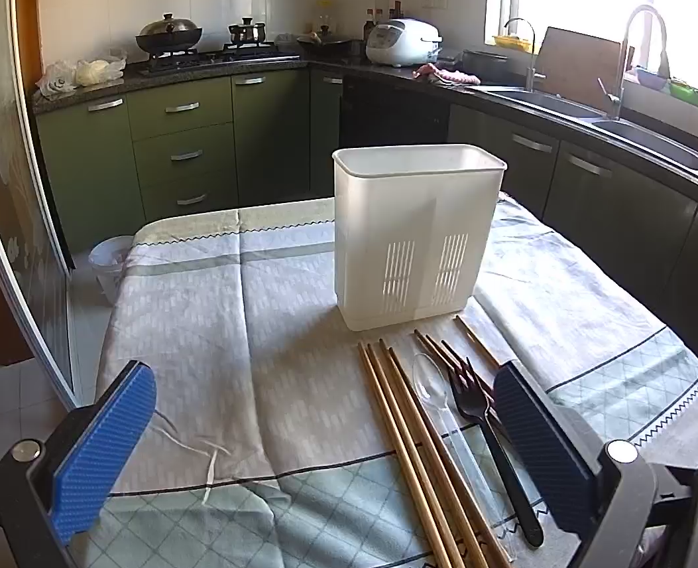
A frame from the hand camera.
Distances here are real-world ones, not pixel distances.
The vector from the point at (260, 40) to the point at (602, 111) has a length of 159.4 cm.
The point at (510, 351) sits 36.6 cm from the camera.
In terms of distance to the camera, between the point at (602, 111) and the point at (392, 460) the larger belongs to the point at (602, 111).
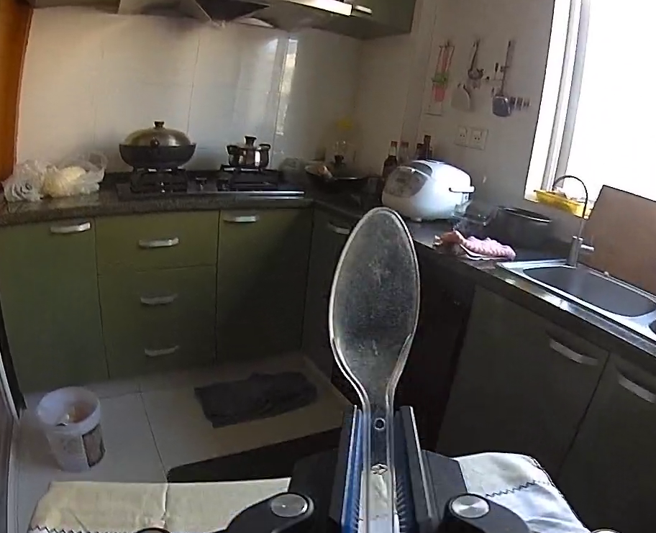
The vector from the point at (596, 389) to the point at (173, 458) has a length of 131.2 cm.
The point at (173, 458) sits 136.1 cm from the camera.
In terms of distance to the camera, between the point at (485, 379) and the point at (581, 206) the larger belongs to the point at (581, 206).
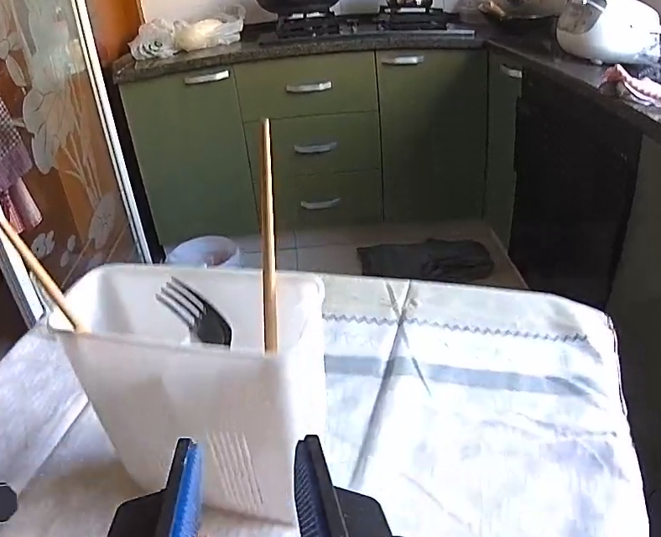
The vector from the point at (435, 78) to the point at (642, 469) has a length of 132.0 cm.
The point at (642, 469) sits 90.2 cm from the camera.
In terms of distance to the camera, between the point at (41, 104) and the point at (435, 78) the larger belongs to the point at (435, 78).
